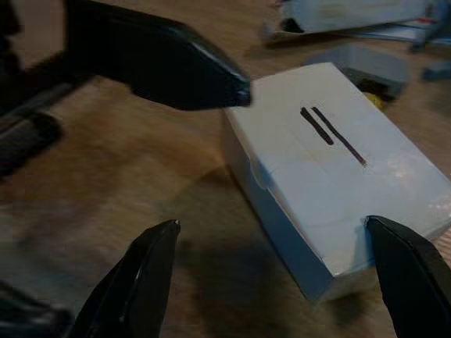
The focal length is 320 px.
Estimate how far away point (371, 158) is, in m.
0.137
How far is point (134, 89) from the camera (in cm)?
10.4
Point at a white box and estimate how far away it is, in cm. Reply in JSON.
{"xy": [311, 191], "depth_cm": 12.5}
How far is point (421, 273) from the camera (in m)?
0.076
